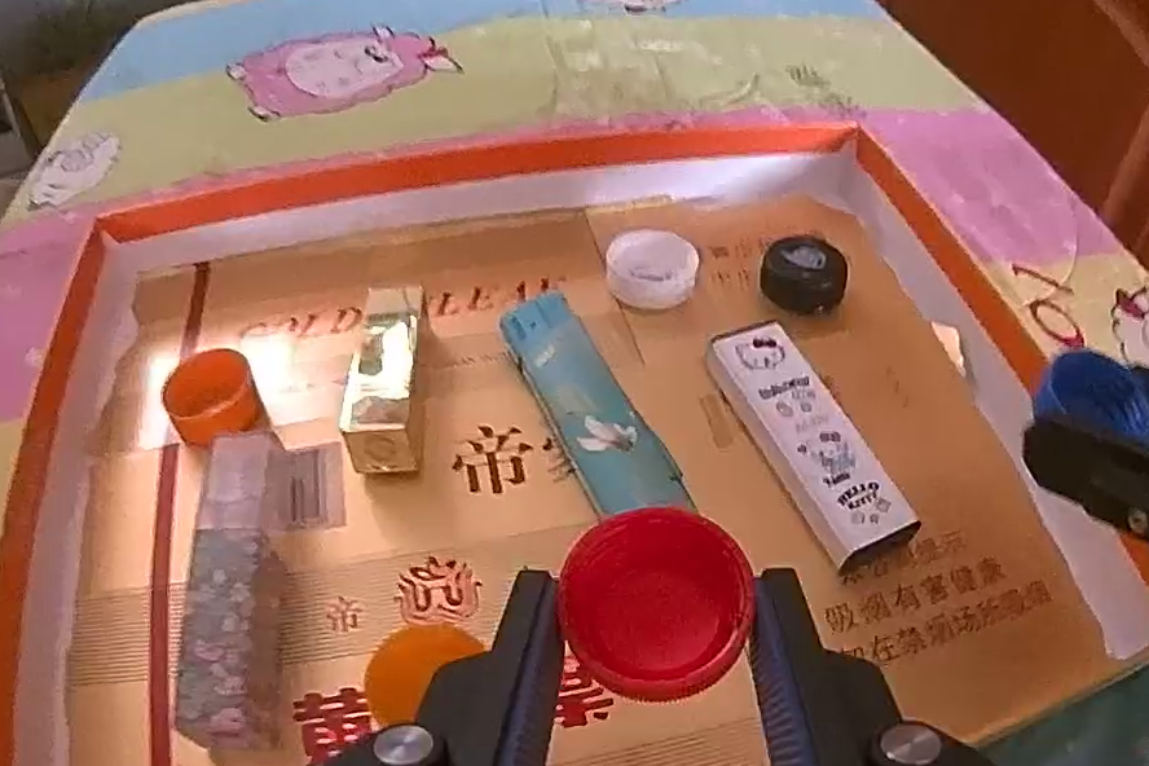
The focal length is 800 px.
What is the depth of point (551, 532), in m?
0.202
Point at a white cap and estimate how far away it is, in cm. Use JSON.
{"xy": [652, 268], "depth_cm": 25.9}
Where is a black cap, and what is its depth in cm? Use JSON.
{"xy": [805, 277], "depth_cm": 26.1}
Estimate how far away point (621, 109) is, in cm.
36.0
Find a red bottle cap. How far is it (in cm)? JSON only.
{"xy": [656, 617], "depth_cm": 12.1}
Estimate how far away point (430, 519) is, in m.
0.201
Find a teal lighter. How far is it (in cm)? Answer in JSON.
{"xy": [585, 417], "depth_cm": 21.2}
